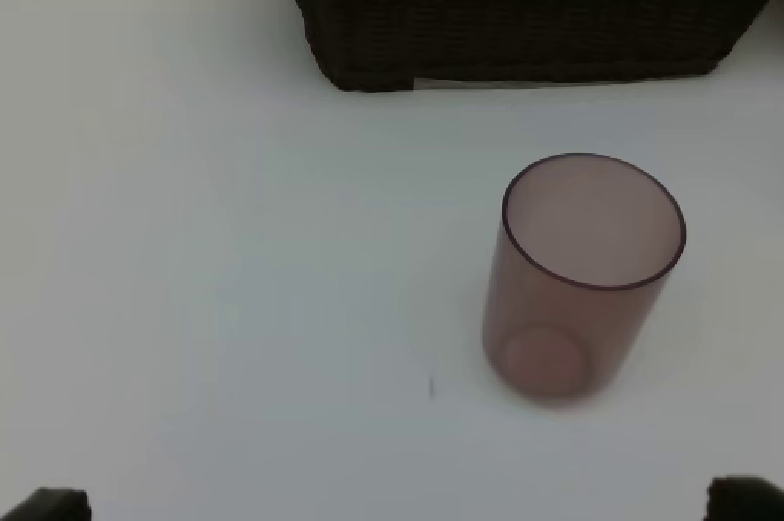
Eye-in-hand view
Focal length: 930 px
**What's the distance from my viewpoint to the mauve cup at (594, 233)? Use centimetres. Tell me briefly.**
Measured from the camera, the mauve cup at (594, 233) is 38.9 centimetres away.

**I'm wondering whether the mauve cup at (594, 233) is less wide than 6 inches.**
Yes.

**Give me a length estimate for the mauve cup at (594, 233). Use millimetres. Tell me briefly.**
Physically, the mauve cup at (594, 233) is about 105 millimetres in length.

